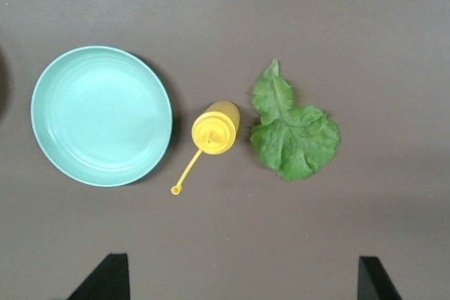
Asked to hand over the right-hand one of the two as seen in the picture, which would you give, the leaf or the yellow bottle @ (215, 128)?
the leaf
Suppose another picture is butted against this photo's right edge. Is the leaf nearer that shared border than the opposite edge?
yes
